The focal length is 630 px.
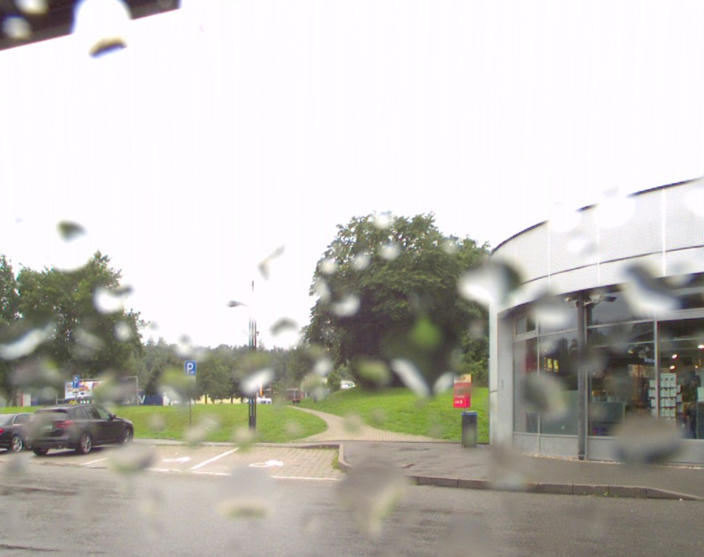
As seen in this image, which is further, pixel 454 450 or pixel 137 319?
pixel 137 319

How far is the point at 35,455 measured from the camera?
18.7 meters

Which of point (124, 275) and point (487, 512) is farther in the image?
point (124, 275)

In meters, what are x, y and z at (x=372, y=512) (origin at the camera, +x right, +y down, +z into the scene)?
(0.27, 3.08, 8.05)

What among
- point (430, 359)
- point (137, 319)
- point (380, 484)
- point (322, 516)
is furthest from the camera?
point (137, 319)

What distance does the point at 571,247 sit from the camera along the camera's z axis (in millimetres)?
14720

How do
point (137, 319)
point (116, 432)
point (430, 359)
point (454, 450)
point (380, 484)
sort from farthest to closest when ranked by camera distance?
1. point (137, 319)
2. point (430, 359)
3. point (116, 432)
4. point (454, 450)
5. point (380, 484)

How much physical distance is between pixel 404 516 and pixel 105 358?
5605 cm

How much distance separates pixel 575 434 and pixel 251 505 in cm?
864

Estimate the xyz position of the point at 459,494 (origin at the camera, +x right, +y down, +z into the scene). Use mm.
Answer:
(1663, 3292, 9532)

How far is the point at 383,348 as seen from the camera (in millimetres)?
45761

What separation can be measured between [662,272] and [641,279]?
0.38 meters

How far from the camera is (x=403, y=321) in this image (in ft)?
152

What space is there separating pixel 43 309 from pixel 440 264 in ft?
99.9

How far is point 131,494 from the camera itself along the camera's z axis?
9.81 metres

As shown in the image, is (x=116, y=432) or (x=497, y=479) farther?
(x=116, y=432)

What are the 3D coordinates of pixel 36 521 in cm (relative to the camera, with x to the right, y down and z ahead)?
(-418, 312, 747)

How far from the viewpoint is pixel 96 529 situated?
22.6 ft

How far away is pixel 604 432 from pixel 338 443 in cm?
745

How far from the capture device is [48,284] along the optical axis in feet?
162

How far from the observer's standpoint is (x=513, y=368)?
1719 centimetres

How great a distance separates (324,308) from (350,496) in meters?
35.3

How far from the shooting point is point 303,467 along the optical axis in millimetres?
13971
